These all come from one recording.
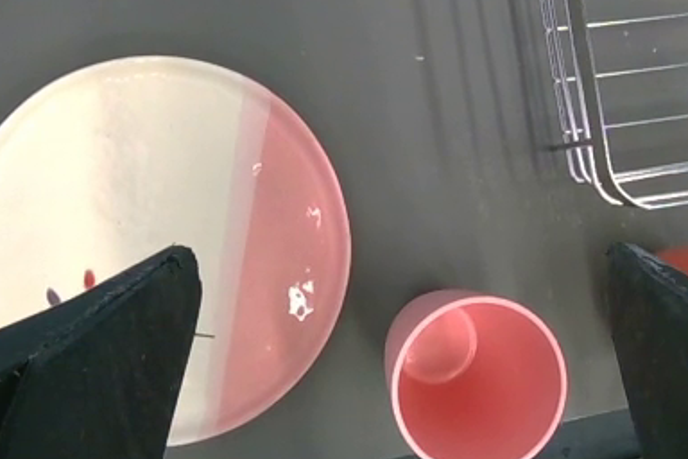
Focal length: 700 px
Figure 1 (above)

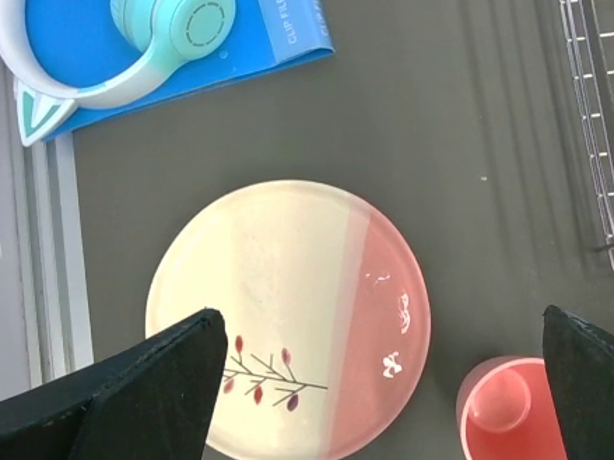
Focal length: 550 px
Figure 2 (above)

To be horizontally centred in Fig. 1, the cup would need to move left.
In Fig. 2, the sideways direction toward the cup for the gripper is right.
